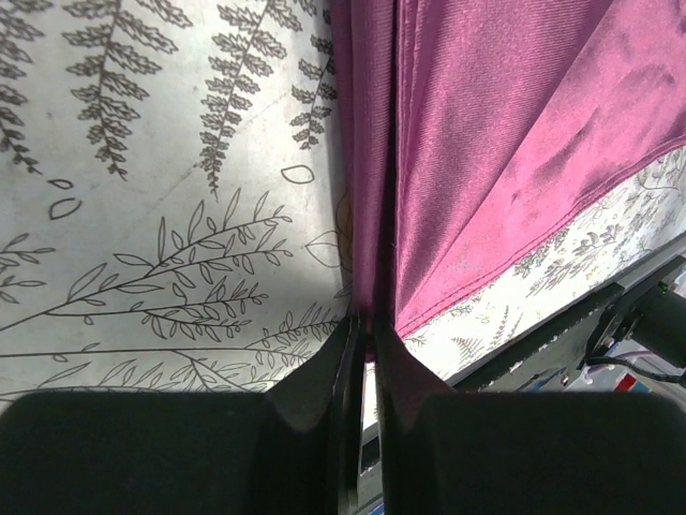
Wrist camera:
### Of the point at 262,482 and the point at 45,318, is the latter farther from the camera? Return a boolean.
True

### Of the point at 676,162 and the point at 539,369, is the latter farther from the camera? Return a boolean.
True

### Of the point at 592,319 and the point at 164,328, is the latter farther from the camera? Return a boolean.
False

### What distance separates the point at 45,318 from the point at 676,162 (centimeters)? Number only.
36.0

